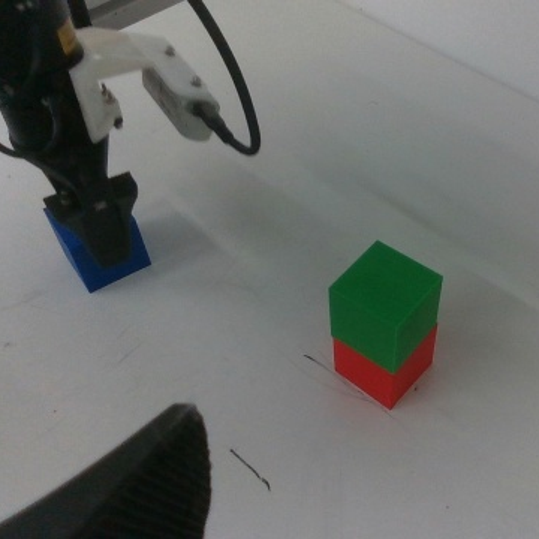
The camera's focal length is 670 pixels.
**Along the gripper's pointing direction, how far is the fingertip plane from the green cube? Measure in metres. Round it.**
0.26m.

